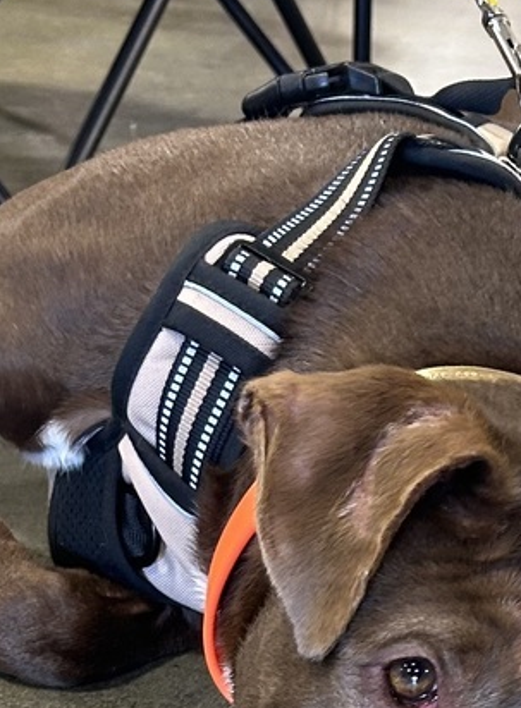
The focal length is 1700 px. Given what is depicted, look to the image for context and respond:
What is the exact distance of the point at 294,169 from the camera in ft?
6.95

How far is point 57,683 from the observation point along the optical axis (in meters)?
1.99

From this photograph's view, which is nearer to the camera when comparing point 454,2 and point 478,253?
point 478,253

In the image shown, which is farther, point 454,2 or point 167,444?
point 454,2

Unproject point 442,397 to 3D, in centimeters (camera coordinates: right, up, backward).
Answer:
(17, -4, -155)

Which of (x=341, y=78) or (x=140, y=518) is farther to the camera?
(x=341, y=78)

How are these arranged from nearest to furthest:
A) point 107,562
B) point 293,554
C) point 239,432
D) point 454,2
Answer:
point 293,554
point 239,432
point 107,562
point 454,2

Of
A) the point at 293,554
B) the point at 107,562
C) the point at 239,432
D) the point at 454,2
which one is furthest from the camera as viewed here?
the point at 454,2

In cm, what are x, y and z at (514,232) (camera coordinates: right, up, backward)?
(30, 14, -198)

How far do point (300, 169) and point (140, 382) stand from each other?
41 centimetres

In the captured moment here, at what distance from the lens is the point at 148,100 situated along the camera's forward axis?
4.63 metres

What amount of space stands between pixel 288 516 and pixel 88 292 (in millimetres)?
628

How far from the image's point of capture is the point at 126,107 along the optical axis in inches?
179

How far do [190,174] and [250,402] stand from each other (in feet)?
2.01

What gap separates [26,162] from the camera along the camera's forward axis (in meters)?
3.93

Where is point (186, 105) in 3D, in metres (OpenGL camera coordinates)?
(-0.19, 0.66, -4.59)

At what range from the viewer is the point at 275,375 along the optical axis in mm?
1582

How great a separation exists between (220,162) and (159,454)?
0.45 m

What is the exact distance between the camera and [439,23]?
5.91 m

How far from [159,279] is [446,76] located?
3324mm

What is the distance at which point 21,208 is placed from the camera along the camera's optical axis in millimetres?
2179

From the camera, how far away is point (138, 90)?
4739 mm

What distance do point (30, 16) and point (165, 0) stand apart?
1.99 meters
